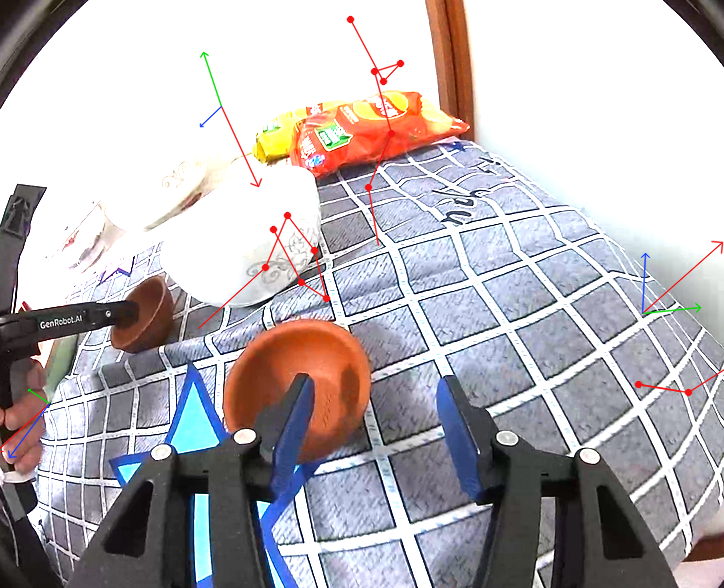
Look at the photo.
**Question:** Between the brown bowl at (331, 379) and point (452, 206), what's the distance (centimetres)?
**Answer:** roughly 15.2 cm

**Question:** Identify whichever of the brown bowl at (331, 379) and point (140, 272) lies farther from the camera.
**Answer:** My answer is point (140, 272).

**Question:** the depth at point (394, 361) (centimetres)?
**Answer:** Looks like 14.8 cm.

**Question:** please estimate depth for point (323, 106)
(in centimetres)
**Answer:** Close to 38.9 cm.

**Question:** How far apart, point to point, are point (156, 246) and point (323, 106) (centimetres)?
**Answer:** About 31.6 cm apart.

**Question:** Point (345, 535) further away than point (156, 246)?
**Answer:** no

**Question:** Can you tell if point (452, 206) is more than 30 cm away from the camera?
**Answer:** no

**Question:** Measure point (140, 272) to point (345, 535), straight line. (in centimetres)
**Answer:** About 33.8 cm.

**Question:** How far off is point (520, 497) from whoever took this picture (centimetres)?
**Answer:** Roughly 4.6 cm.

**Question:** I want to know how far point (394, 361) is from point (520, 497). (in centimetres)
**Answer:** Around 10.4 cm.

